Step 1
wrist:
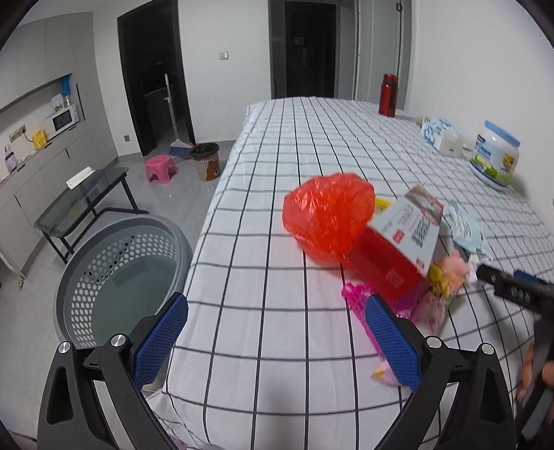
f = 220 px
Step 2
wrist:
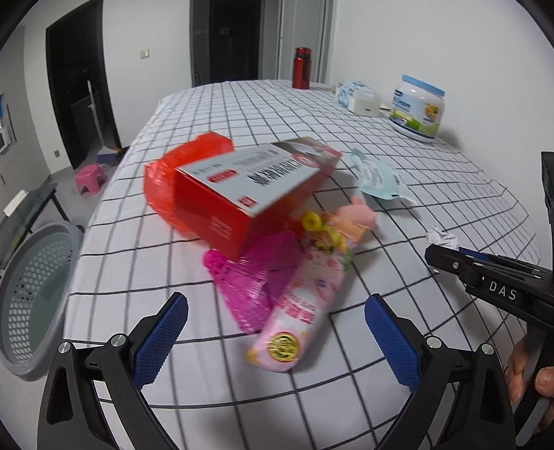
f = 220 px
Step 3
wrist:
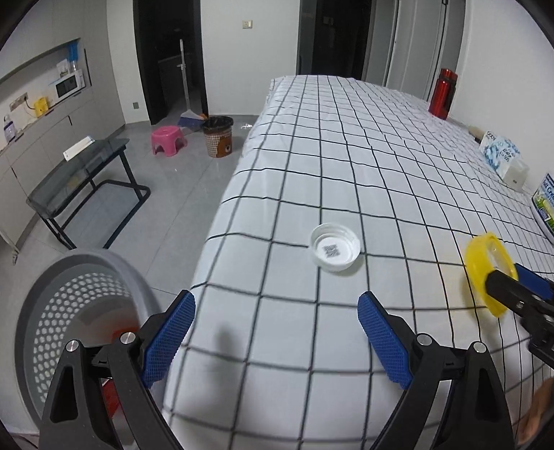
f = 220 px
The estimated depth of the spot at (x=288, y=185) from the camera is 222 millimetres.
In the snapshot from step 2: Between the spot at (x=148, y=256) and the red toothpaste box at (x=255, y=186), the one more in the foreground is the red toothpaste box at (x=255, y=186).
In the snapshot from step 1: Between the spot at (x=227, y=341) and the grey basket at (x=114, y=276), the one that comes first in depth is the spot at (x=227, y=341).
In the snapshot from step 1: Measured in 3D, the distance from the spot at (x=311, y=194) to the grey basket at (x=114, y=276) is 407 millimetres.
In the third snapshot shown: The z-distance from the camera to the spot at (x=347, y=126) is 340 millimetres.
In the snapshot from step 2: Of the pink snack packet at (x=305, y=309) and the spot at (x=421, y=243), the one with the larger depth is the spot at (x=421, y=243).
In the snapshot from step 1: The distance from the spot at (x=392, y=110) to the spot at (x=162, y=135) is 3075 millimetres.
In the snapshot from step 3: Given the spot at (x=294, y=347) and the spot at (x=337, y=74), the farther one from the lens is the spot at (x=337, y=74).
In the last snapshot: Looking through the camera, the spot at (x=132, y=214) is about 1194 millimetres away.
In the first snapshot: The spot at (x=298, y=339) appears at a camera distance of 165 millimetres.
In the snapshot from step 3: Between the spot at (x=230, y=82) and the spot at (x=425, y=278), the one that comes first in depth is the spot at (x=425, y=278).
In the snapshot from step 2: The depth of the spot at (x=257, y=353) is 116 millimetres.
